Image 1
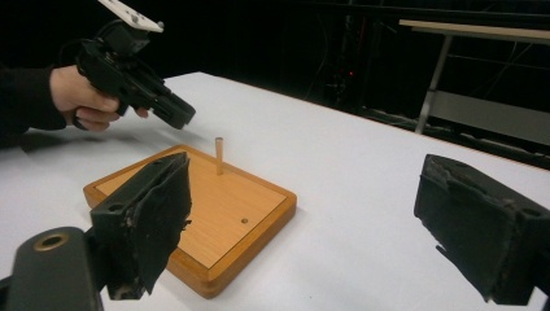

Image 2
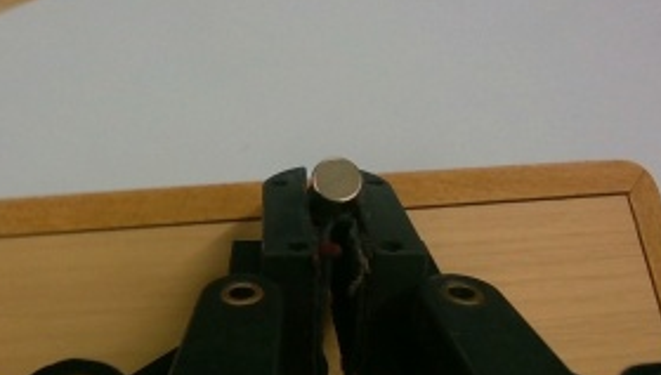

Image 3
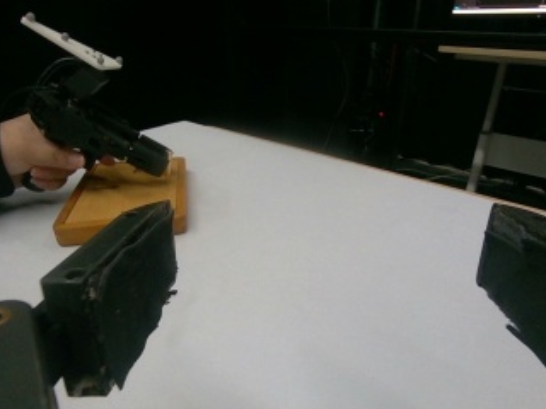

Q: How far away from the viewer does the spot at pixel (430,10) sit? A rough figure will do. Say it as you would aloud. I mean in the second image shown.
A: two hundred ninety-three millimetres
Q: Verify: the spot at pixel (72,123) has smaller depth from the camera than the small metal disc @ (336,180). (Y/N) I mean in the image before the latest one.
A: N
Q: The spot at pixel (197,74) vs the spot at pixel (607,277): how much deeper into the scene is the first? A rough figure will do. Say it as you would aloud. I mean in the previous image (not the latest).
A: one hundred twenty-eight millimetres
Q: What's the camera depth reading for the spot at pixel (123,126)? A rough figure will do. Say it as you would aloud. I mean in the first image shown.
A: four hundred thirty-six millimetres
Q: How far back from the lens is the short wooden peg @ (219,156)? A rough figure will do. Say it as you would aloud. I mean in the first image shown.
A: two hundred ninety-seven millimetres
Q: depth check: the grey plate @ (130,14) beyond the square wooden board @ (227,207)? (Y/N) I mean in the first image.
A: Y
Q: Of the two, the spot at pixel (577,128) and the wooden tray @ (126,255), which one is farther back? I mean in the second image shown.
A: the spot at pixel (577,128)
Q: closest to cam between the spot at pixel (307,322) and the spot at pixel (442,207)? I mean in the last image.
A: the spot at pixel (307,322)
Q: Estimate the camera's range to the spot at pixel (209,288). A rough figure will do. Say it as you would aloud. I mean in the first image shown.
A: one hundred eighty-nine millimetres
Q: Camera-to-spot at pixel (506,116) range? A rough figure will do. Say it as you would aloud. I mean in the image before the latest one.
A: two hundred forty-one millimetres
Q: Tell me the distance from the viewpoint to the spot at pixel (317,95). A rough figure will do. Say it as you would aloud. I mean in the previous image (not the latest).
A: two hundred forty millimetres
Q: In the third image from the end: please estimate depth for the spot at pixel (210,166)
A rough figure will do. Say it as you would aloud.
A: three hundred nine millimetres
